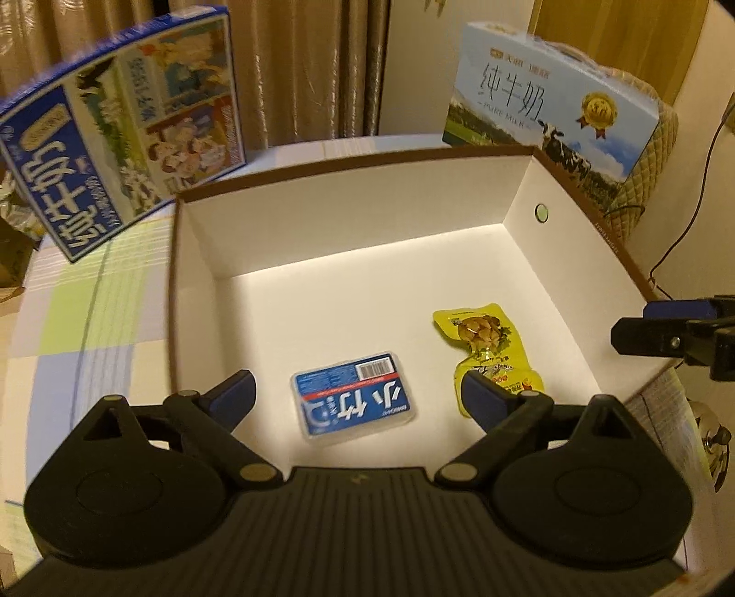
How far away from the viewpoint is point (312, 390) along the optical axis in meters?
0.239

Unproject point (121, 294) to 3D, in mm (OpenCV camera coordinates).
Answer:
(-258, 3, 307)

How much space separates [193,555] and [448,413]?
25.6cm

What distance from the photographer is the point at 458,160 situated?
0.943 ft

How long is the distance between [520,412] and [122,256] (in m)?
0.418

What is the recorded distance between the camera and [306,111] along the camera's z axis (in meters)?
1.264

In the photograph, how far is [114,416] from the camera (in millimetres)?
73

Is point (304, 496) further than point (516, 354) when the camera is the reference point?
No

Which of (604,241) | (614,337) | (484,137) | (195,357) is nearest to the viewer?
(614,337)

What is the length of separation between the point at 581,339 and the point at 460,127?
34.2cm

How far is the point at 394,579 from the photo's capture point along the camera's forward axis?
3.5 centimetres

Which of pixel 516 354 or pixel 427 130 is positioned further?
pixel 427 130

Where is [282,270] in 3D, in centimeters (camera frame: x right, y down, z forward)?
(-7.6, -2.1, 33.4)

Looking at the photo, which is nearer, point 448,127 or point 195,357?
point 195,357

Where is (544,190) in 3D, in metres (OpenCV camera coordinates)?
(0.190, -0.104, 0.305)

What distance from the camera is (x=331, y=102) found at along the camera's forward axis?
1.184 meters

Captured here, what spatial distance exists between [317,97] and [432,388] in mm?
1267

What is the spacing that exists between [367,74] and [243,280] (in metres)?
1.144

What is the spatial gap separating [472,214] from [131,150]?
389mm

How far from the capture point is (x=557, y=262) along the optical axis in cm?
31.4

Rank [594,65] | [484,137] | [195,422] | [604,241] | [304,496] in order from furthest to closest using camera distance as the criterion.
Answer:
1. [484,137]
2. [594,65]
3. [604,241]
4. [195,422]
5. [304,496]

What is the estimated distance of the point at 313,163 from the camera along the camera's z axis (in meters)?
0.254

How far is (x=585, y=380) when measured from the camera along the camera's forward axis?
0.281 m
